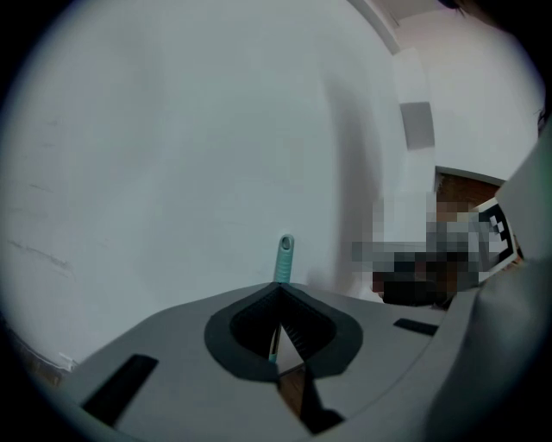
<question>Is the camera closer to the teal grip at <284, 256> than to pixel <178, 117>?</question>
<answer>no</answer>
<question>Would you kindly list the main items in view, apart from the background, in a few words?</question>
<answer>Gripper, teal handle, black-and-white marker</answer>
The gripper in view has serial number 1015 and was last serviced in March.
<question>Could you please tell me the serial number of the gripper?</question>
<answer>The gripper's serial number is 1015.</answer>
<question>How far does pixel <214, 232> lie from the point of view of this shot?</question>
<answer>Approximately 15.7 cm.</answer>
<question>Camera distance of pixel <254, 142>?</question>
<answer>Depth: 15.0 cm.</answer>
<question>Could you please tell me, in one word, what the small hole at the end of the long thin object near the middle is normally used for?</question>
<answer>Hanging</answer>
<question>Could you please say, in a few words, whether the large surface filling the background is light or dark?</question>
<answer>It is light</answer>
<question>I need to know if pixel <294, 184> is closer than 40 cm to the camera.</question>
<answer>yes</answer>
